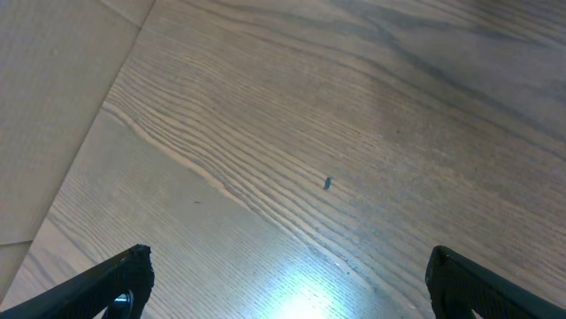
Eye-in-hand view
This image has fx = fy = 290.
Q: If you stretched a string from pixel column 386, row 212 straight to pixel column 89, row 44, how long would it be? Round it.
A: 43 cm
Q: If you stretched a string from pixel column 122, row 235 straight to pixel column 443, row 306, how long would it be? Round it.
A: 42 cm
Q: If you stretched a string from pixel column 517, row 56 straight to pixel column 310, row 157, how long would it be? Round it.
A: 23 cm
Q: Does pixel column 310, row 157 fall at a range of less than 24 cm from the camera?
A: No
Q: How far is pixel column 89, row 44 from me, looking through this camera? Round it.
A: 38 cm
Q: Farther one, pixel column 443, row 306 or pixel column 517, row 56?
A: Pixel column 517, row 56
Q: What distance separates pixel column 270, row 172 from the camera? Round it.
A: 34 cm
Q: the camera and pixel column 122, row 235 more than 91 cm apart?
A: No
